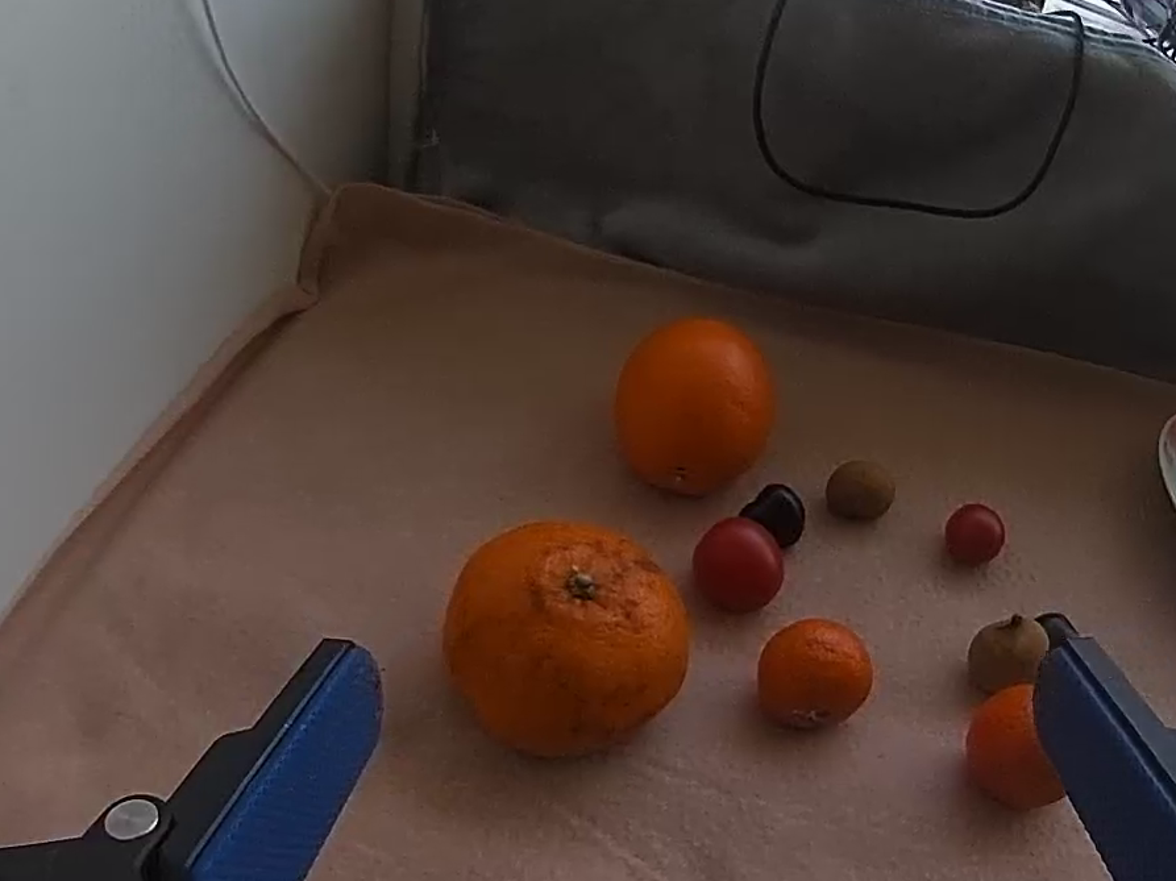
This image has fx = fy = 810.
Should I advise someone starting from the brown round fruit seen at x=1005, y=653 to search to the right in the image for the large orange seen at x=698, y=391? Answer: no
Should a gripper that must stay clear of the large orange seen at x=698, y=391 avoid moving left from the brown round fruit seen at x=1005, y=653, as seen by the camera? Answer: yes
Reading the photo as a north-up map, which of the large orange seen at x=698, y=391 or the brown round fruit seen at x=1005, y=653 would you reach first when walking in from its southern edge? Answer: the brown round fruit
